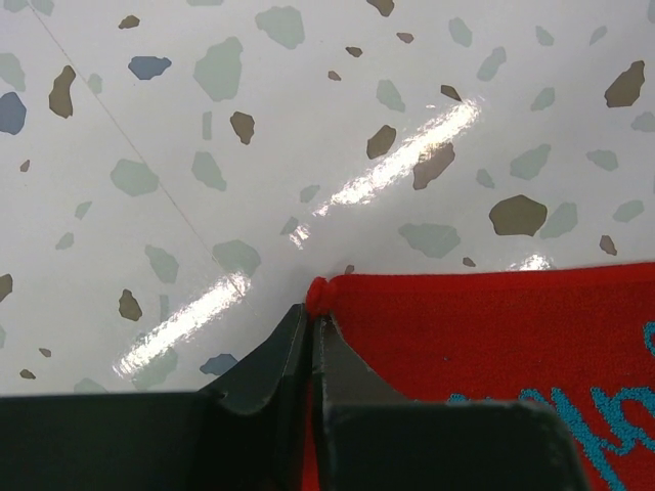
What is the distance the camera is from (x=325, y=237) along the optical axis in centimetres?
15.1

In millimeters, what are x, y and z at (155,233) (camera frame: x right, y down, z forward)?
(-69, -6, 153)

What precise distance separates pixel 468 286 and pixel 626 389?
0.069 meters

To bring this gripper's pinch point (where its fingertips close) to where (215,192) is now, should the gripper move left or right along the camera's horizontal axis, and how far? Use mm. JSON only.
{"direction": "left", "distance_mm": 37}

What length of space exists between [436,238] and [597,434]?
93mm

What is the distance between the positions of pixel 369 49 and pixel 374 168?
0.145 ft

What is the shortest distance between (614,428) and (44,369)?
219mm

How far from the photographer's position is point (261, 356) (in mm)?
95

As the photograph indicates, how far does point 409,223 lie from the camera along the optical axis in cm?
15.0

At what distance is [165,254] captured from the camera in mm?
153

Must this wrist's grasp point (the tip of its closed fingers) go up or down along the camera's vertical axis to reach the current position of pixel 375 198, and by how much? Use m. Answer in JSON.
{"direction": "up", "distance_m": 0.043}

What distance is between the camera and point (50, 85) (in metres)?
0.151

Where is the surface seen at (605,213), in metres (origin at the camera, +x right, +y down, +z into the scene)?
(0.102, -0.013, 0.148)

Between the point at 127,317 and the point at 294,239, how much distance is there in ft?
0.237

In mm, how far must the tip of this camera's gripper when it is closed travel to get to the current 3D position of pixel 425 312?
42

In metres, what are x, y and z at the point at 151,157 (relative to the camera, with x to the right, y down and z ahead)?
(-0.070, -0.035, 0.152)

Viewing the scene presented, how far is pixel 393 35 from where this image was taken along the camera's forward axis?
0.147 m

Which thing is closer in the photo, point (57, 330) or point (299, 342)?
point (299, 342)

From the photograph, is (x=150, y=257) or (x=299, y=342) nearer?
(x=299, y=342)

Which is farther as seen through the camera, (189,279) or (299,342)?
(189,279)

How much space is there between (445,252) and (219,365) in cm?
9.7

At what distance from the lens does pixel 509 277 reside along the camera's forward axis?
0.488 ft

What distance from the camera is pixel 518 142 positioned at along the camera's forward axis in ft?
0.486

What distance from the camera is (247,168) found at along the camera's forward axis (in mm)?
151

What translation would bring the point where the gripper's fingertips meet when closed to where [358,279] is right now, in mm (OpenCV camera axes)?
(17, -13, 2)
